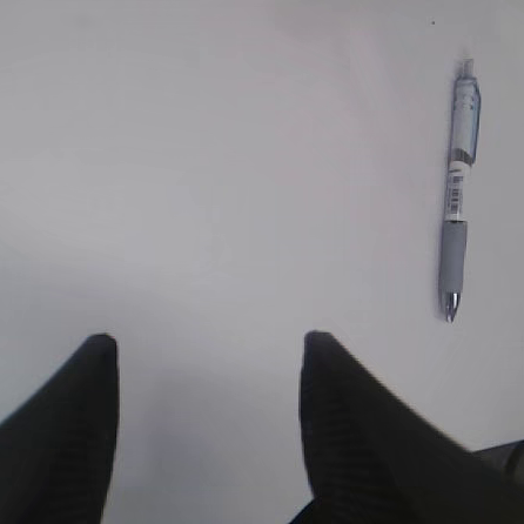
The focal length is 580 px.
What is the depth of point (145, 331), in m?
0.29
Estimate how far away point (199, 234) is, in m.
0.30
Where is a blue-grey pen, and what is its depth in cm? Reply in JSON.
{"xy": [458, 195], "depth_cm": 31.9}
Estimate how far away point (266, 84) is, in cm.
31.6
